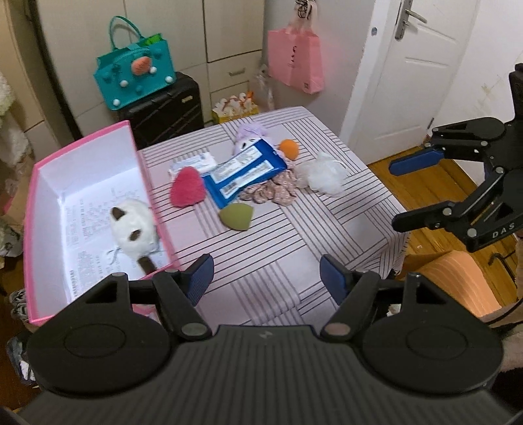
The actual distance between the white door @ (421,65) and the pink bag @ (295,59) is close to 24.7 in.
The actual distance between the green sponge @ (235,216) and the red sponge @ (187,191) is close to 3.5 in.
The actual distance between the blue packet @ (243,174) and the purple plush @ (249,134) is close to 3.9 in.
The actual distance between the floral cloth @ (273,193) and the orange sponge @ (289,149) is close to 4.0 in.
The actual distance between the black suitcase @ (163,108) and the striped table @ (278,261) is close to 31.4 in.
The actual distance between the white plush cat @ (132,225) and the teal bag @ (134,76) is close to 28.0 in.
